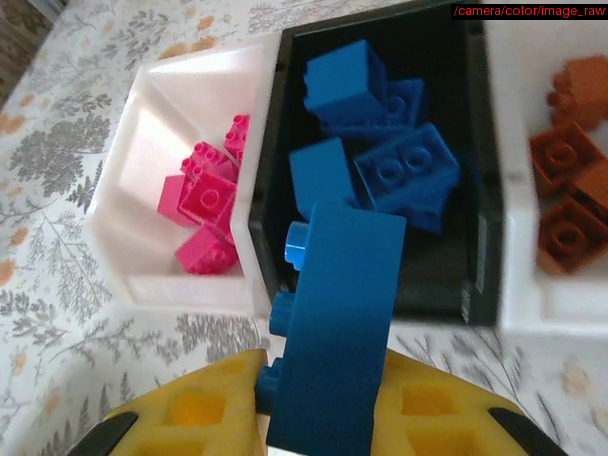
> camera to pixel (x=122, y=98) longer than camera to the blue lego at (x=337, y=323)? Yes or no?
yes
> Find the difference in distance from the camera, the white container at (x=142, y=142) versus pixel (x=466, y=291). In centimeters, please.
approximately 10.3 centimeters
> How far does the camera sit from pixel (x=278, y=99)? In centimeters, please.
approximately 22.0 centimeters
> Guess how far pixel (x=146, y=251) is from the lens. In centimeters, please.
approximately 29.0 centimeters
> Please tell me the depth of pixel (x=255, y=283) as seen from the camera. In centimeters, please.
approximately 21.1 centimeters
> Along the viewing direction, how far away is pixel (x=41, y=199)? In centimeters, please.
approximately 39.6 centimeters
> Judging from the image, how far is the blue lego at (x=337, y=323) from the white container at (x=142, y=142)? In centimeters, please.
approximately 25.2 centimeters
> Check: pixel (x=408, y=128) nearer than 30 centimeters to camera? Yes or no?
yes
